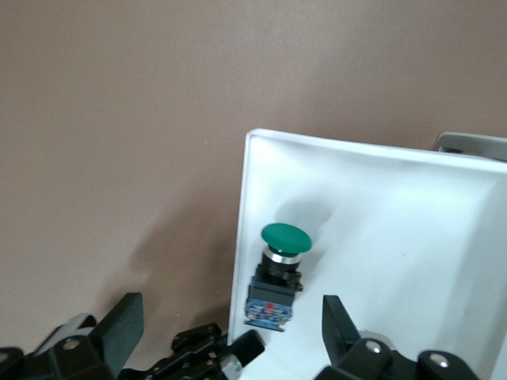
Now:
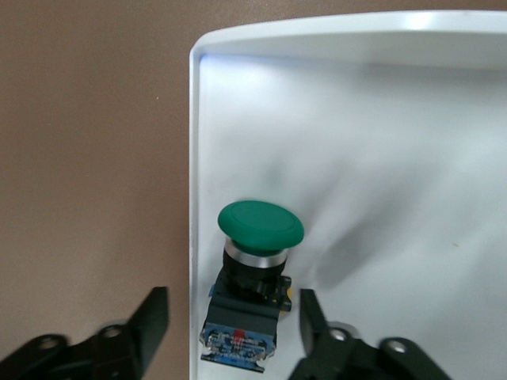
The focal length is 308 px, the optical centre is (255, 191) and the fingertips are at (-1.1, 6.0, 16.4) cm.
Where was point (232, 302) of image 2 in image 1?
[266, 285]
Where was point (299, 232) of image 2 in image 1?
[309, 244]
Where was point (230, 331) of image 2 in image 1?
[264, 304]
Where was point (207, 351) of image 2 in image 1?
[249, 318]
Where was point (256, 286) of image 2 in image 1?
[282, 275]
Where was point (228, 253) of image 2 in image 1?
[266, 254]
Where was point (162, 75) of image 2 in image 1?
[210, 127]
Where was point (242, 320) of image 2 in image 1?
[272, 296]
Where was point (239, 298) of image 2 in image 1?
[271, 282]
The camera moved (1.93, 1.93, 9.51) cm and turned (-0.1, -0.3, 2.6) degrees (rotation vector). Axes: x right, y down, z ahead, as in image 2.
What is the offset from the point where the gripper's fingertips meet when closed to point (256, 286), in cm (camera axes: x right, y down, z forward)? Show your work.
Match in image 1: (282, 275)
Lens distortion: small, but the parallax is too slight for a reliable depth
Depth ≈ 14.7 cm
Right of the camera = (x - centre x) · depth / focal length = (256 - 255) · 14.7 / 308 = 0.0 cm
Down from the camera = (y - centre y) · depth / focal length = (286 - 191) · 14.7 / 308 = 4.5 cm
From the fingertips = (right, down, depth) - fingertips = (0.0, 4.5, 14.7) - (-1.1, 6.0, 16.4) = (1.1, -1.5, -1.7) cm
Between the fingers? maybe
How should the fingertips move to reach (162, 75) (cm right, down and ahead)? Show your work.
Match in image 1: (210, 127)
Lens distortion: small
Without the rotation = (210, 127) rotated by (0.1, 0.3, -2.6) degrees = (209, 129)
Disparity in y = 129 - 75 = 54 px
Pixels from centre = 129 - 191 = -62 px
Depth = (focal length · move down - pixels from centre · move ahead) / disparity = (308 · 1.93 - (-62) · 9.51) / 54 = (594.44 - (-589.62)) / 54 = 1184.06 / 54 = 21.9 cm
Right of the camera = (x - centre x) · depth / focal length = (162 - 255) · 21.9 / 308 = -6.6 cm
Down from the camera = (y - centre y) · depth / focal length = (75 - 191) · 21.9 / 308 = -8.2 cm
From the fingertips = (right, down, depth) - fingertips = (-6.6, -8.2, 21.9) - (-1.1, 6.0, 16.4) = (-5.5, -14.2, 5.5) cm
Between the fingers? no
